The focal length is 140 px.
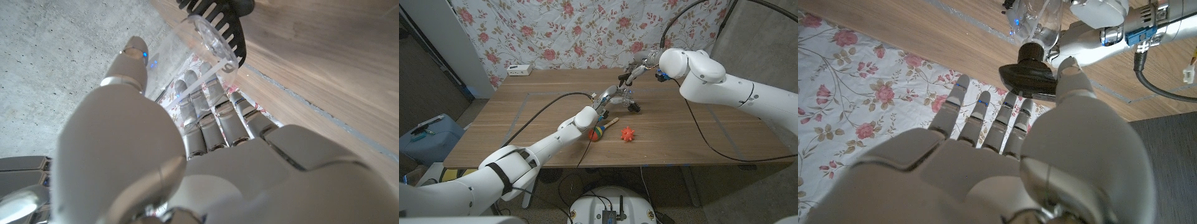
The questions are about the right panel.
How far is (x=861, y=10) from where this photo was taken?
1.284 feet

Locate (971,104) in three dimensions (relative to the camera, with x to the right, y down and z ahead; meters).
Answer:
(-0.124, -0.051, 0.606)

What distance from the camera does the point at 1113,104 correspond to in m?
0.600

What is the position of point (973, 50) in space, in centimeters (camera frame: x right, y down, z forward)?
(-8.7, -20.1, 45.6)

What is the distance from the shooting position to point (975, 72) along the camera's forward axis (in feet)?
1.861

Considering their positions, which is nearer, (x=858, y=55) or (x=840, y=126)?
(x=840, y=126)

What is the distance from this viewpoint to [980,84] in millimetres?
632

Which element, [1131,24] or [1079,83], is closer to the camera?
[1079,83]

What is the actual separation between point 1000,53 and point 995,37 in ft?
0.196

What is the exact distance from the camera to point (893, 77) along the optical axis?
511mm

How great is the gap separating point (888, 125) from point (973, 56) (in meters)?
0.371

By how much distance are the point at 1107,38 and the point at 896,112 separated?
60.9cm

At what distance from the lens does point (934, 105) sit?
0.547 m

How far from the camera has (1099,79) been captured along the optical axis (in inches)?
18.58

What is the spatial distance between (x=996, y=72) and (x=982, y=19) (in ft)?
0.666

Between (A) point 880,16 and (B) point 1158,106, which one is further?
(B) point 1158,106

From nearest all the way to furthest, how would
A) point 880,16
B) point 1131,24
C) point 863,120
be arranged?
point 1131,24 → point 880,16 → point 863,120

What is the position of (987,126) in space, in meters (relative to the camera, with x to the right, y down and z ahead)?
(-0.057, 0.043, 0.615)

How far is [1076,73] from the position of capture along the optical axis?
3.49 inches

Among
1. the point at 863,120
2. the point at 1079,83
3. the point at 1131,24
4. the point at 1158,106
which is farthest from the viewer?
the point at 1158,106

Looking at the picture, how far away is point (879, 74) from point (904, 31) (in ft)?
0.601

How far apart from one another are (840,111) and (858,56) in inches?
7.18

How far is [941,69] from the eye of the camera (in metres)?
0.579
